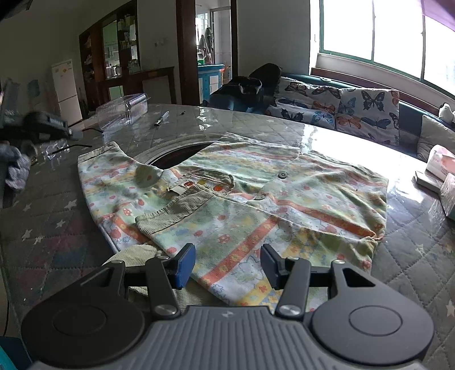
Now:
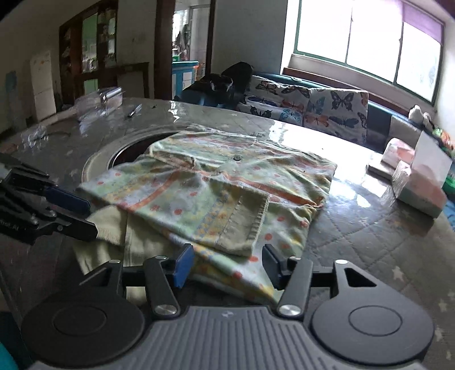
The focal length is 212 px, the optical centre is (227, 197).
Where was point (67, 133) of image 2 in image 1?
[88, 144]
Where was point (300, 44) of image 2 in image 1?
[325, 43]
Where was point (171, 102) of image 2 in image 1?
[200, 108]
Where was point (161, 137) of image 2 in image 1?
[192, 148]
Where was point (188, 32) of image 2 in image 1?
[211, 35]
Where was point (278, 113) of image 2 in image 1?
[310, 115]
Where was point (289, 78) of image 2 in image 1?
[318, 79]
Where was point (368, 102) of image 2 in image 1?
[399, 102]
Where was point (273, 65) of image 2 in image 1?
[300, 65]
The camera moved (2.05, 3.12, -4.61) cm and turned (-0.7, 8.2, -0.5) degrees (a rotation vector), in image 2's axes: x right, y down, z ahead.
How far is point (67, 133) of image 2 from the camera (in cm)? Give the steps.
In image 1: (88, 144)
Lens distortion: too large to triangulate
Estimated depth ≈ 44.6 cm
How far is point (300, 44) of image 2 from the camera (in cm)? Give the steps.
In image 1: (325, 43)
Lens distortion: too large to triangulate
Estimated depth ≈ 204.5 cm
